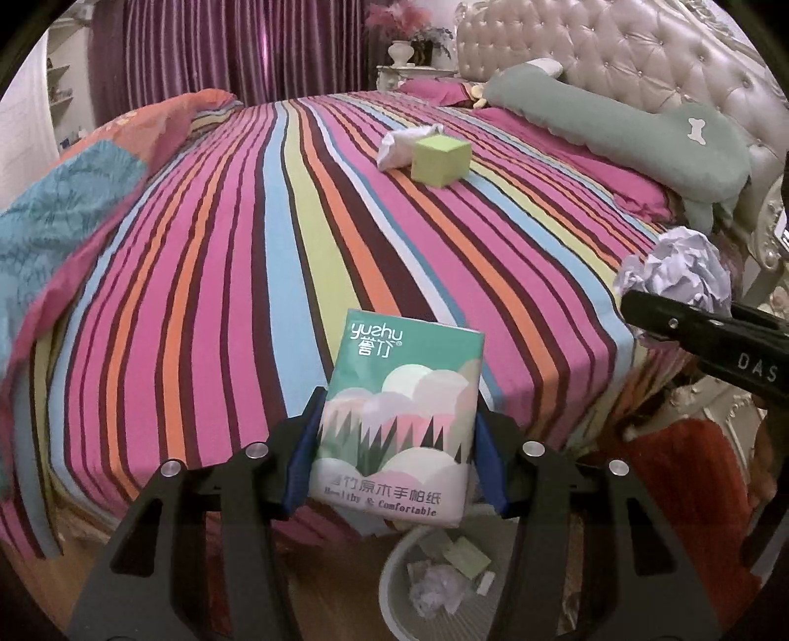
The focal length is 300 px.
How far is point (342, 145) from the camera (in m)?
0.478
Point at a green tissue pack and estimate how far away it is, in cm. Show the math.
Position in the image: (395, 435)
Edges: (324, 406), (473, 431)
Span in the image = sqrt((473 - 324)**2 + (431 - 406)**2) = 151 px
Physical span ~ 4.7 cm
Distance from the camera = focal length * physical span / span in the image = 300 * 4.7 / 151 = 9.3 cm
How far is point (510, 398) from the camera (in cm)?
18.9
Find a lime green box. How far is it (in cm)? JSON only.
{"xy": [442, 159], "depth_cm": 32.4}
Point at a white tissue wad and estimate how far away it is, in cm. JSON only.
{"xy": [395, 152], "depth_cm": 36.3}
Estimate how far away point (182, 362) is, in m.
0.182
